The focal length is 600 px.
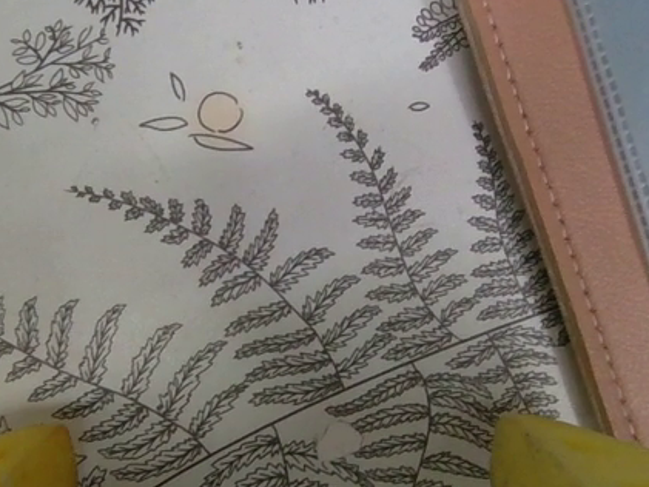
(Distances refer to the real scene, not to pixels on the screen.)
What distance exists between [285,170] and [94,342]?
0.043 m

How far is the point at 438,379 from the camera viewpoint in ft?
0.332

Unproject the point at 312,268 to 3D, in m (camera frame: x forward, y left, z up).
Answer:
(0.101, 0.002, -0.004)

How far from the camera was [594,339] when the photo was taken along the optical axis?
0.098 meters

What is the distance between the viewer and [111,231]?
9.9cm

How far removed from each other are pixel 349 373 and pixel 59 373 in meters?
0.048

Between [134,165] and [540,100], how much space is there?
67mm

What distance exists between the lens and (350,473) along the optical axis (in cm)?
10.0

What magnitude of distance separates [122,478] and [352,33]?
84 millimetres

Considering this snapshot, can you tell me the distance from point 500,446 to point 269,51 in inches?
2.89

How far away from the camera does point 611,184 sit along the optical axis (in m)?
0.098

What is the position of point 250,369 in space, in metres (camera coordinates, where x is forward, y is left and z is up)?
(0.099, 0.012, -0.021)

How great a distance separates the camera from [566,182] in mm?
98

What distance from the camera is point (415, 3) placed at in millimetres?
103

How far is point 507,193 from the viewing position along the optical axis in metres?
0.103

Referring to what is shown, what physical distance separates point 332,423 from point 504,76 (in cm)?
6.3

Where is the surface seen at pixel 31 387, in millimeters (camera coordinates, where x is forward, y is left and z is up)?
(97, 49, -24)

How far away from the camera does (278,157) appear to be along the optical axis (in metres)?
0.101
